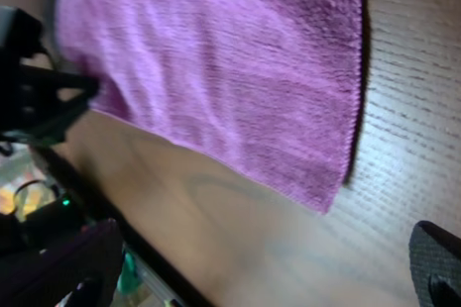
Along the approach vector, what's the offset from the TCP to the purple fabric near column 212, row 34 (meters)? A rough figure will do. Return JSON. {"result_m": 0.13}
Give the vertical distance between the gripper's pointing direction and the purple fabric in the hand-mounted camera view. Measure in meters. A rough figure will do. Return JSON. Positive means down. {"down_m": -0.04}
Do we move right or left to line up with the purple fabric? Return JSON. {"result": "left"}
